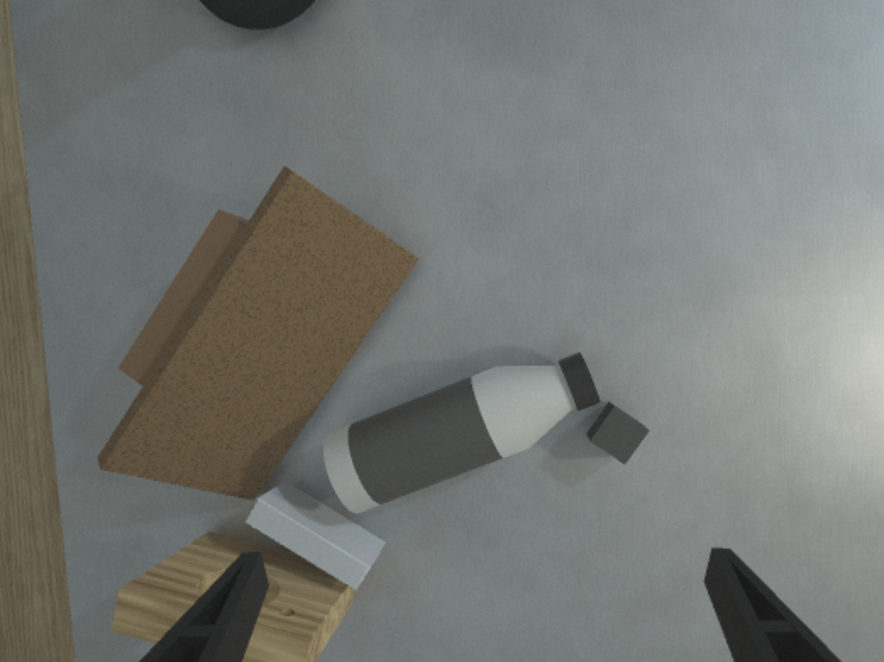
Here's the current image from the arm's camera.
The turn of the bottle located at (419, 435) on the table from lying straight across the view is 22°.
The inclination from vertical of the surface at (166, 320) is 90°.
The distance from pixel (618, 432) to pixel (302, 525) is 0.183 metres.
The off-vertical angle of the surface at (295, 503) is 0°.
